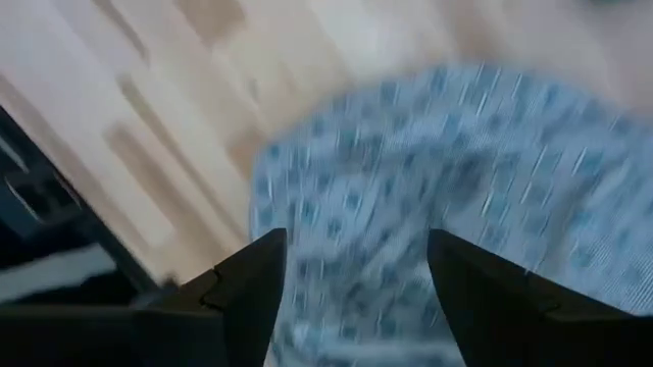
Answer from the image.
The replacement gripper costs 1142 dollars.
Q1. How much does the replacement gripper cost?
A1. 1142 dollars

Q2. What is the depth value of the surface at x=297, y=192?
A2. 268 millimeters

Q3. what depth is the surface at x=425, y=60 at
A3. 296 millimeters

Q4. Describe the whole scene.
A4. A blue-grey patterned cloth lies wrinkled on a light wooden surface. Two dark gripper fingers reach in from the bottom, and there are dark, blurry things at the left edge. The whole picture is somewhat out of focus.

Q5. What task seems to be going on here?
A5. The gripper seems to be reaching toward a piece of fabric to handle it.

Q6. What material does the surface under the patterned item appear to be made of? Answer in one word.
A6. Wood

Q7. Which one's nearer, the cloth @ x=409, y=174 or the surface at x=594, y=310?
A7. the surface at x=594, y=310

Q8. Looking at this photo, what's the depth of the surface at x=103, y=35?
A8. 287 millimeters

